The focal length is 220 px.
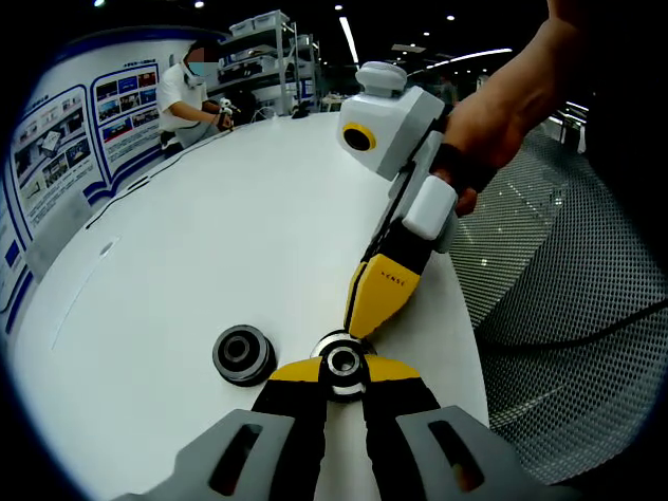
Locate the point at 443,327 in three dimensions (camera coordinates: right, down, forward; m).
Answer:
(0.084, 0.059, 0.151)

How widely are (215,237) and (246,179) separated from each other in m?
0.199

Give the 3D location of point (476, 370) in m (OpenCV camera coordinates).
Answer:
(0.100, 0.085, 0.119)

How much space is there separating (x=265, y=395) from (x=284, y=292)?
0.120 metres

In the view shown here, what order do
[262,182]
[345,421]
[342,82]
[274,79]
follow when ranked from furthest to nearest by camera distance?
[342,82] > [274,79] > [262,182] > [345,421]

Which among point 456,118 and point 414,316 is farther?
point 414,316

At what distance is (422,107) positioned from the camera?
0.115 m

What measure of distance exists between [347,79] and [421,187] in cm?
604.1

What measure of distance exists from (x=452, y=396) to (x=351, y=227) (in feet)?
0.656

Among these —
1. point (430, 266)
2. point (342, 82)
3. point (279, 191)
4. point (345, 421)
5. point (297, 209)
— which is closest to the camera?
point (345, 421)

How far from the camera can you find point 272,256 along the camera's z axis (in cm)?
22.8

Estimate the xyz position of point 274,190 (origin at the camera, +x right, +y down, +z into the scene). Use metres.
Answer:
(-0.099, -0.099, 0.354)

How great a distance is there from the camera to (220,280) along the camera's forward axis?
8.06 inches

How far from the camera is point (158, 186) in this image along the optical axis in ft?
1.708

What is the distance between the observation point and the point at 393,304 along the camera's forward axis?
11.9cm

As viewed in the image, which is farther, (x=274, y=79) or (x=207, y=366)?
(x=274, y=79)

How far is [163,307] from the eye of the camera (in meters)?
0.179

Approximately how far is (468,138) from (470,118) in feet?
0.053

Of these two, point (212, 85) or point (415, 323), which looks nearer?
point (415, 323)

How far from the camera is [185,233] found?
0.926 feet

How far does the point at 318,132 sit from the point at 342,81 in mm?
5305

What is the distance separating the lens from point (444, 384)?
0.117 metres

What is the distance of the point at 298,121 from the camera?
1073 mm
